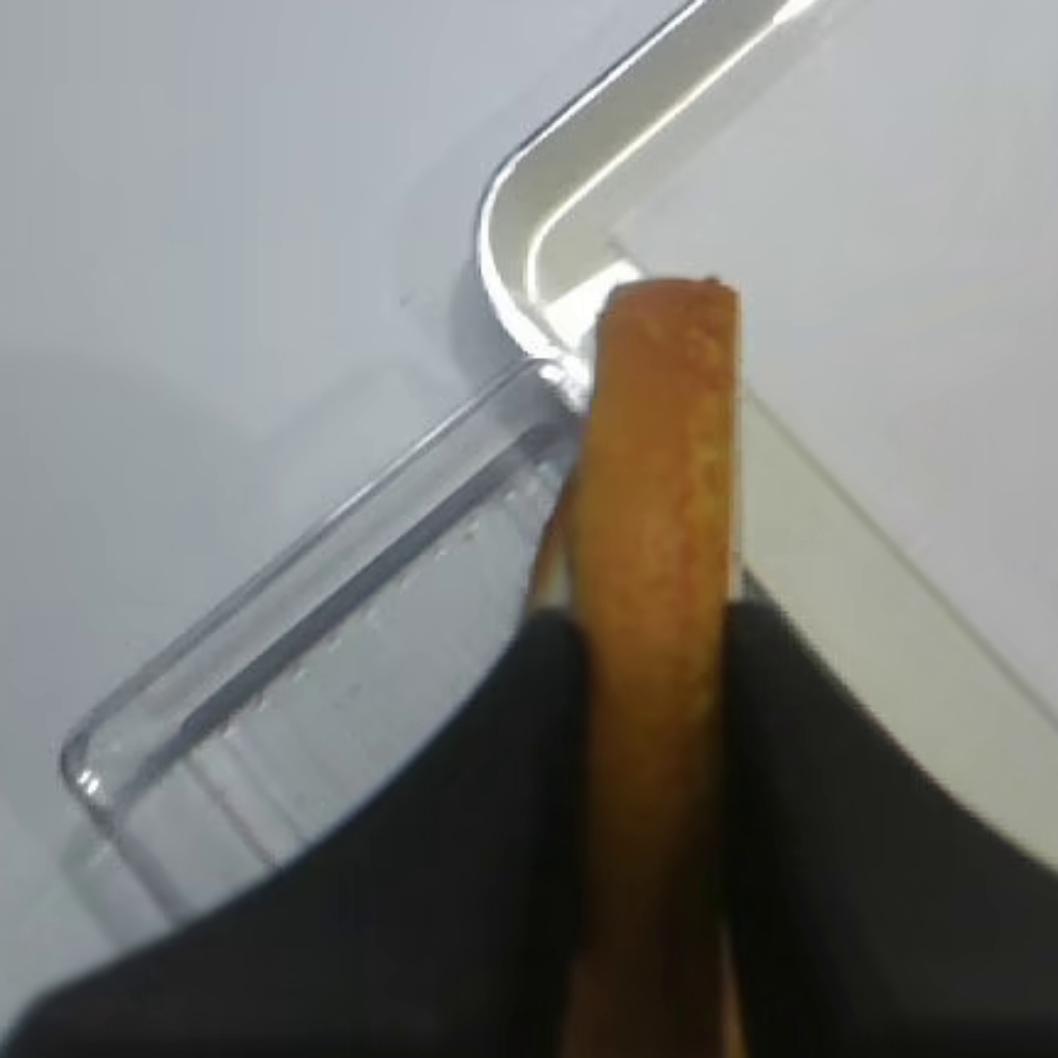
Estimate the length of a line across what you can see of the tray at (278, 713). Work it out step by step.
True size ≈ 13.9 cm
Edges: (114, 846), (558, 486)
Size in the image = sqrt((558 - 114)^2 + (846 - 486)^2) = 572 px
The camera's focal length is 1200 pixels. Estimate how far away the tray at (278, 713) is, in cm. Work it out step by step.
Distance = focal length * true size / size in the image = 1200 * 13.9 / 572 = 29.2 cm
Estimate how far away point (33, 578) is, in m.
0.302
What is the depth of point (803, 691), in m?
0.097
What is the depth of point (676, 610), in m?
0.109
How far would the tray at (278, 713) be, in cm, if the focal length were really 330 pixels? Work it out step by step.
Distance = focal length * true size / size in the image = 330 * 13.9 / 572 = 8.0 cm
